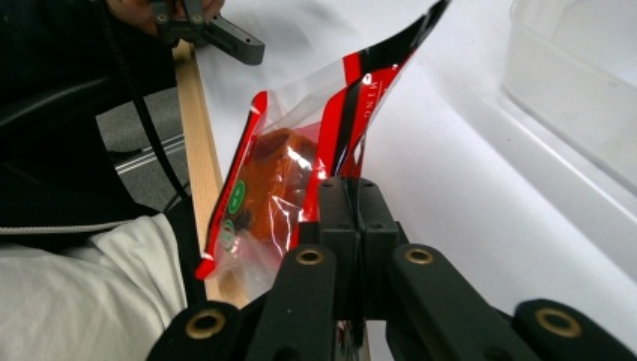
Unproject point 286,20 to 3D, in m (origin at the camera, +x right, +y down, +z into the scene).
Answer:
(-0.031, -0.160, 0.324)

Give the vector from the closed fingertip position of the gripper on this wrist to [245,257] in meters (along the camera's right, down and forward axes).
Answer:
(-0.046, 0.031, 0.055)

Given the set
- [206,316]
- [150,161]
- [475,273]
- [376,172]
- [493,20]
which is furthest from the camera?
[150,161]

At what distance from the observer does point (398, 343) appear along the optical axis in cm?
7.3

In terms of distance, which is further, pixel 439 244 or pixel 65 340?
pixel 65 340

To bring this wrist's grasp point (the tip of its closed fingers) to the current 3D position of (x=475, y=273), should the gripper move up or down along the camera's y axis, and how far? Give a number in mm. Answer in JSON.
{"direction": "down", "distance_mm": 34}

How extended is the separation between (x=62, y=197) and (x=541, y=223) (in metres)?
0.379

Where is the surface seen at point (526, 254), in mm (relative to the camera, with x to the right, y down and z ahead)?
(98, 34, 151)

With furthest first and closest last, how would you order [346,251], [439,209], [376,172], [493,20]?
[493,20] → [376,172] → [439,209] → [346,251]

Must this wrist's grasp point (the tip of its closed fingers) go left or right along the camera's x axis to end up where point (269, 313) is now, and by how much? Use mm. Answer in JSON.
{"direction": "left", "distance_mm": 17}

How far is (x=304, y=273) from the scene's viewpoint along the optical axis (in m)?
0.066

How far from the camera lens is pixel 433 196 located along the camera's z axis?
179 mm

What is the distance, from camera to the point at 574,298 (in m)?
0.137

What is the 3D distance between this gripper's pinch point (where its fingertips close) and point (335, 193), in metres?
0.014

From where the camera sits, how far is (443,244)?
162 mm

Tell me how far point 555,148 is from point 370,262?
0.162 meters

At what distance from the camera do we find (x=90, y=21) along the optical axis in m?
0.291

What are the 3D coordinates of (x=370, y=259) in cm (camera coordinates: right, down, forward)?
(1.3, 1.9, 7.9)

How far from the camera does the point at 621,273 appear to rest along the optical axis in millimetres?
140

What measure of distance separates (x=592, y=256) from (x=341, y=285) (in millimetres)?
135

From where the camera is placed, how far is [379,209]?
88 millimetres

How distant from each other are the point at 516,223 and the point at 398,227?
0.105 m

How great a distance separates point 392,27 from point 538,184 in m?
0.181

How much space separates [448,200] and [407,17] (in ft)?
0.626

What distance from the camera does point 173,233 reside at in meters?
0.315

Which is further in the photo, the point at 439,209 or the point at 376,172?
the point at 376,172

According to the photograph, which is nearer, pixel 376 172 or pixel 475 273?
pixel 475 273
